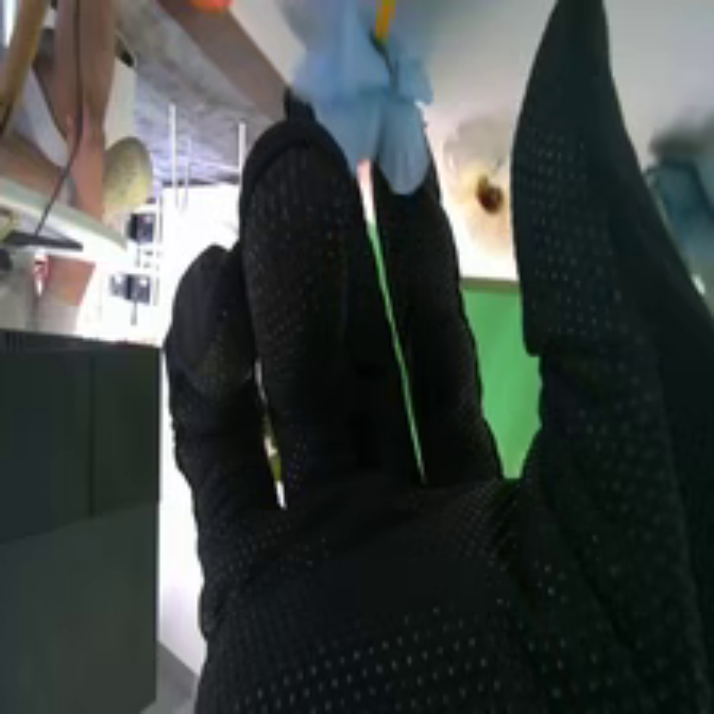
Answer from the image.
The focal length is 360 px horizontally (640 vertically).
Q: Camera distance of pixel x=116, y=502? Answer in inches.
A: Roughly 22.6 inches from the viewpoint.
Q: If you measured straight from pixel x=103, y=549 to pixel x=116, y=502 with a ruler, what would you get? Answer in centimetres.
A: My estimate is 4.3 centimetres.
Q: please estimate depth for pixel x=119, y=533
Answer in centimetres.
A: Estimated at 57.7 centimetres.
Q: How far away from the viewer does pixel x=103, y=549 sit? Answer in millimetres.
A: Approximately 556 millimetres.
